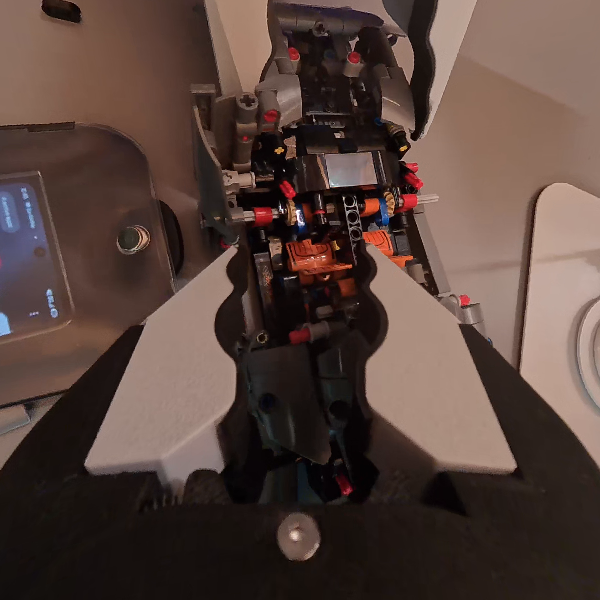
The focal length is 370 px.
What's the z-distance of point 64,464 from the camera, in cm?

Roughly 6.3 centimetres

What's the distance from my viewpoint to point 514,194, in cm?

Roughly 25.0 centimetres

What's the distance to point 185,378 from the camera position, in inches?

Roughly 3.1 inches

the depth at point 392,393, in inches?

Roughly 3.0 inches

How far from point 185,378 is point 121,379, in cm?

Roughly 1.3 centimetres

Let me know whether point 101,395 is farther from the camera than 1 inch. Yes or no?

Yes

